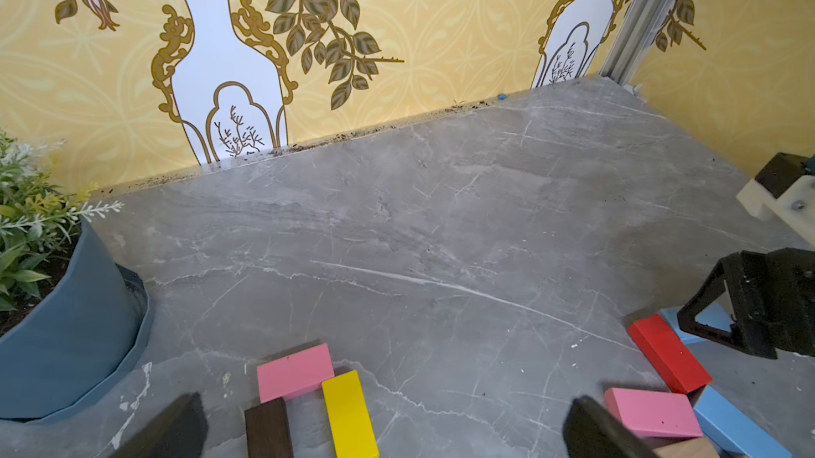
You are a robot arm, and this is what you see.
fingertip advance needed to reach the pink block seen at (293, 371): 15 centimeters
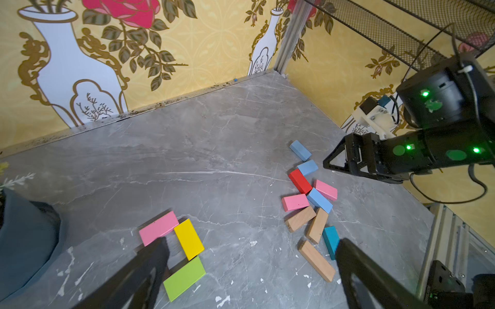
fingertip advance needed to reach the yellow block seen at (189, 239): 15 centimeters
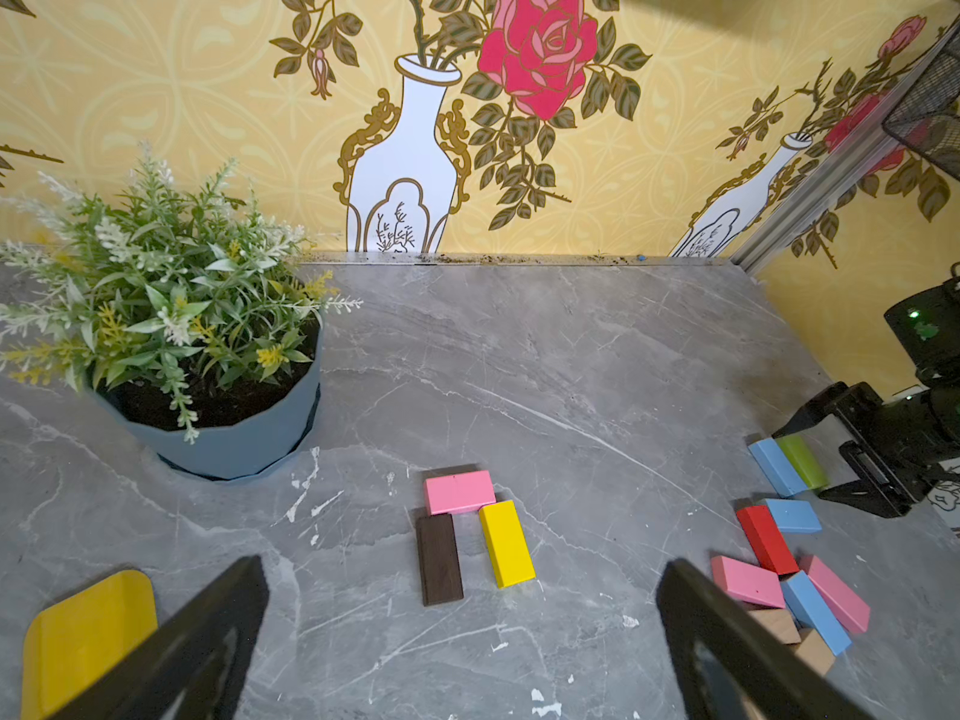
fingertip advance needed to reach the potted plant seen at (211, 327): 13 centimeters
